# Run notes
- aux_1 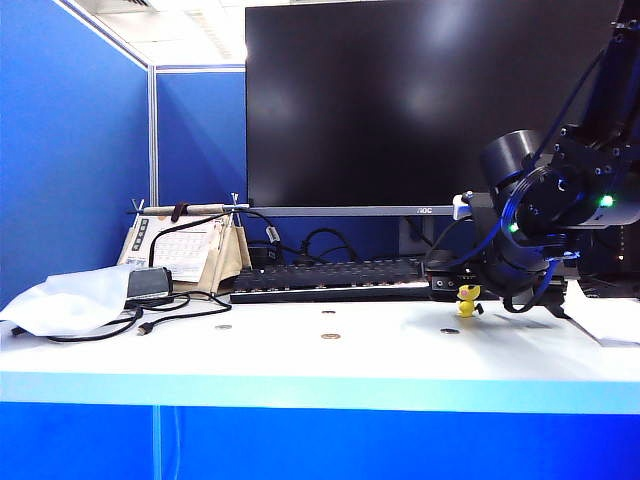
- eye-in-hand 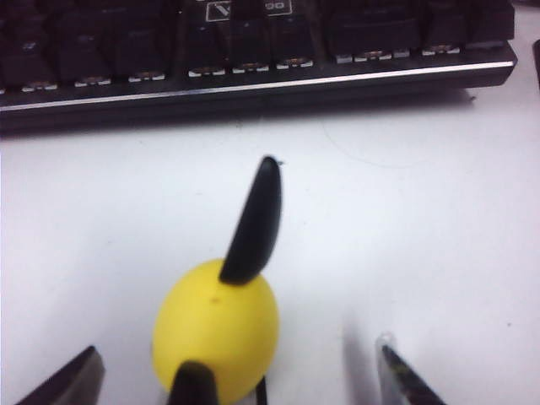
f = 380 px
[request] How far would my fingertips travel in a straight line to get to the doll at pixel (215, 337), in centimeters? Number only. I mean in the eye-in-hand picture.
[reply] 2.0
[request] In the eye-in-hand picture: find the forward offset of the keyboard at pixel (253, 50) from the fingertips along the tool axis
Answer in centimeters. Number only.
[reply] 11.0
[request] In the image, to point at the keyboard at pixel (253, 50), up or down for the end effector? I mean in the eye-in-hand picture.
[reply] up
